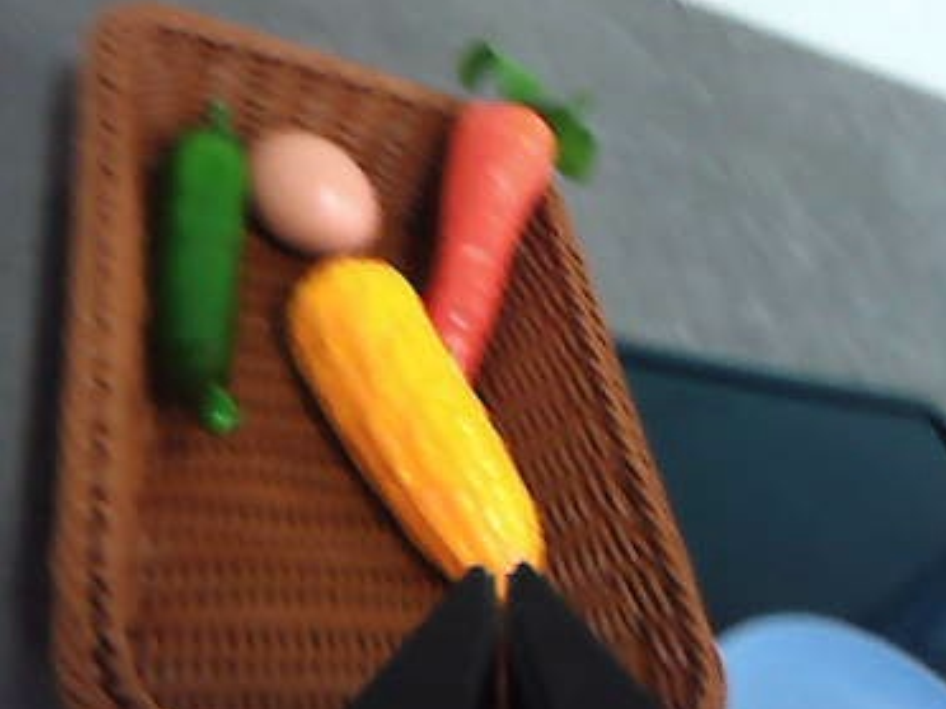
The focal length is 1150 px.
Relative to the gripper, is the basket located at (260, 534) on the left?
Answer: yes
How much further along its pointing direction must the tool tip go to reach the level of the basket located at (260, 534)? In centimetres, please. Tell me briefly.
Answer: The gripper's remaining advance to be level with the basket located at (260, 534) is 21.8 centimeters.
